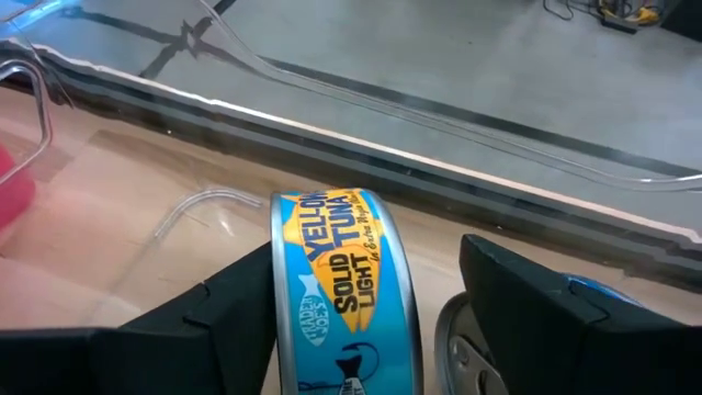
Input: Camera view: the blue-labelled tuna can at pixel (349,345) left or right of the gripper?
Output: Aligning the TCP with the blue-labelled tuna can at pixel (349,345) requires a shift to the left.
